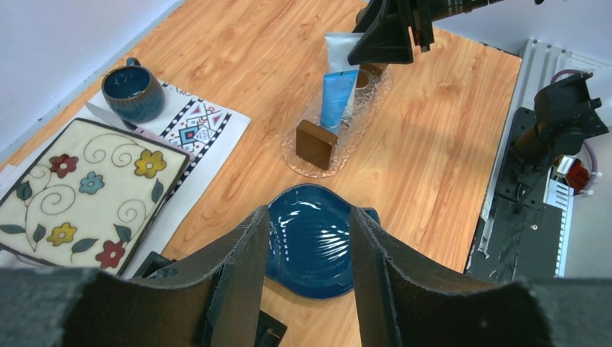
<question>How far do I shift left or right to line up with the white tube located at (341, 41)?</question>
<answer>Best guess: 1.4 inches right.</answer>
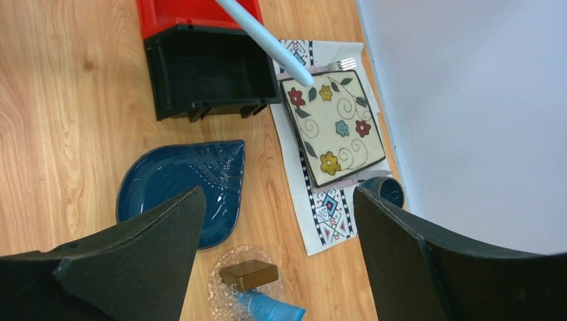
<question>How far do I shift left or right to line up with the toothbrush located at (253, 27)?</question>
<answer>Best guess: 0.5 inches left.</answer>
